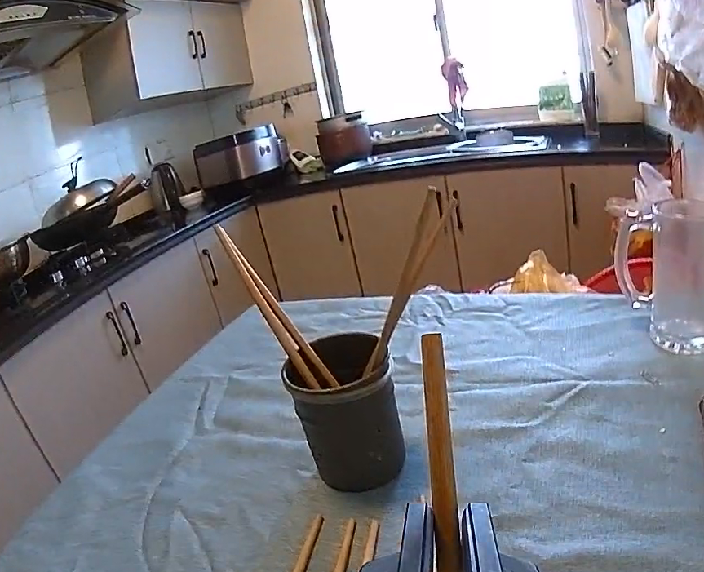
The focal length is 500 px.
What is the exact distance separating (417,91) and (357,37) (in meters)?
0.390

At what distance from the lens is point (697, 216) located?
433 mm

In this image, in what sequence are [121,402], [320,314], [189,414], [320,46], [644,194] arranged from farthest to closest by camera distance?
[320,46]
[121,402]
[644,194]
[320,314]
[189,414]

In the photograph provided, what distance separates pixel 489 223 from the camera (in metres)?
1.548

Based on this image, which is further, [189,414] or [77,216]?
[77,216]

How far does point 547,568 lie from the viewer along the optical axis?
255 mm

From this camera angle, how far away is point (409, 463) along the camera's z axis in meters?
0.384

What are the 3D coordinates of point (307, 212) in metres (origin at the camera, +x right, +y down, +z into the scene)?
(-0.164, -0.265, 1.785)

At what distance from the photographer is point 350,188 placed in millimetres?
1693

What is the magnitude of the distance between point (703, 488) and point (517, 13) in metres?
2.036

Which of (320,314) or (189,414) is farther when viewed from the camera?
(320,314)

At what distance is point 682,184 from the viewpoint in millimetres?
1105

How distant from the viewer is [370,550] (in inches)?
11.91

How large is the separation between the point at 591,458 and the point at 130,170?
2.077 m

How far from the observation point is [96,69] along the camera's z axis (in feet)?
5.389

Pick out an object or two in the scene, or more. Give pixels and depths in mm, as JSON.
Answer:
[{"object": "holder cup", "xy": [355, 432], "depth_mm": 346}]

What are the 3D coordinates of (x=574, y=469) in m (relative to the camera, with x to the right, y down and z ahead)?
(0.166, 0.135, 0.329)

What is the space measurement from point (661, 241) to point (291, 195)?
1480 millimetres
